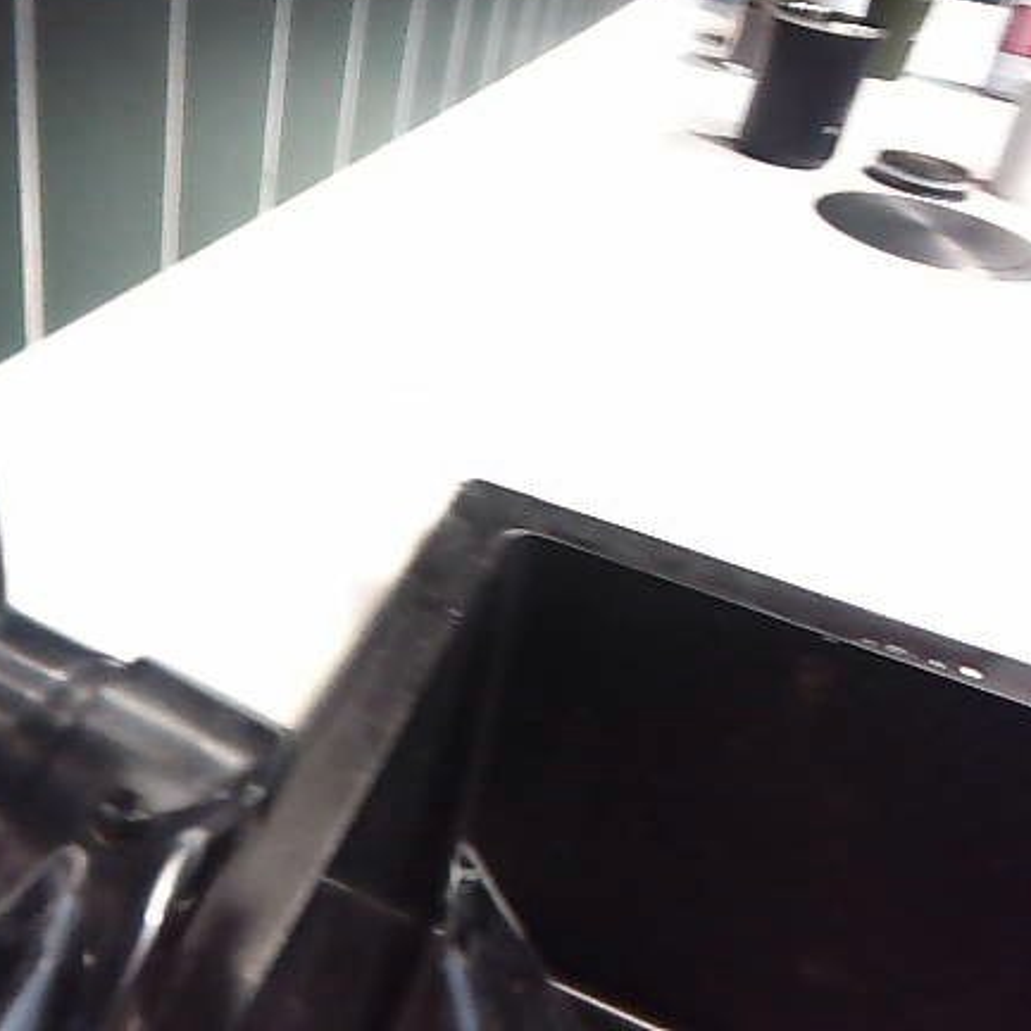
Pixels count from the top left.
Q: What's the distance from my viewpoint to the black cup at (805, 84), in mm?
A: 823 mm.
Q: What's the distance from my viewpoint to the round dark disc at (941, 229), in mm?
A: 767 mm.
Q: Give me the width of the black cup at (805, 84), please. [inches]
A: 2.9 in.
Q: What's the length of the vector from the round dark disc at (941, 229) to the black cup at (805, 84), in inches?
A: 6.0 in.
